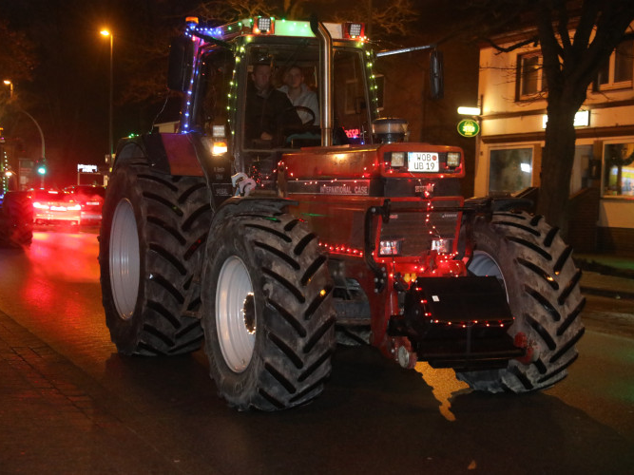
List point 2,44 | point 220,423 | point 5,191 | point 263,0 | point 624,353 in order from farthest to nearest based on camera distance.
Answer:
point 2,44 > point 263,0 > point 5,191 > point 624,353 > point 220,423

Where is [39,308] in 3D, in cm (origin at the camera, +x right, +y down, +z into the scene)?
(-382, 97, 1129)

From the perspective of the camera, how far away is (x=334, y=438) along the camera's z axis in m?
5.69

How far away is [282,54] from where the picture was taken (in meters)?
7.50

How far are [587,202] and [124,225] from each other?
19.6 m

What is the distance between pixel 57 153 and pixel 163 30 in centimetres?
3463

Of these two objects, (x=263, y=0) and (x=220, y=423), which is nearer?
(x=220, y=423)

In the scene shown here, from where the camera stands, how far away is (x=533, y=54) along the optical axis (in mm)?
27214

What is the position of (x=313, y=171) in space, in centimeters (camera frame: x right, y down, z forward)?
(-3, -54, 678)

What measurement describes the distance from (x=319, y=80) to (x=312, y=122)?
0.38 metres

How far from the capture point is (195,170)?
778cm

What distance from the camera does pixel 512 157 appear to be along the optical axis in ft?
94.1

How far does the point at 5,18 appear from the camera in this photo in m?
45.7

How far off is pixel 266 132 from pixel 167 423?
2751mm

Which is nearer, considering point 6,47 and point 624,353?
point 624,353

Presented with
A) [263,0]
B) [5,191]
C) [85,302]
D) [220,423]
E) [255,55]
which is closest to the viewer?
[220,423]

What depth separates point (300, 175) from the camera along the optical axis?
22.7ft

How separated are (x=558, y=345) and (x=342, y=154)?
2.21m

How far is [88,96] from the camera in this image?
208ft

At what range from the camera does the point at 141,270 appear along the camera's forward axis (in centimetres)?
774

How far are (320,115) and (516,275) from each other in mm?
2252

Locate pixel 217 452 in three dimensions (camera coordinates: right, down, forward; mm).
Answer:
(-652, 1406, 5371)

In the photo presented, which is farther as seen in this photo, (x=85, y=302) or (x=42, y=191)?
(x=42, y=191)
